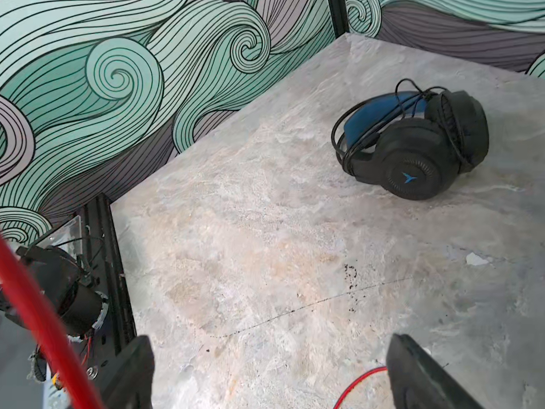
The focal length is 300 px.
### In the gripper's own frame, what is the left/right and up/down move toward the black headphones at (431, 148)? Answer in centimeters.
right: 19.1 centimetres, down: 3.9 centimetres

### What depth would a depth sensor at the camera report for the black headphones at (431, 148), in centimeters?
34.9 centimetres

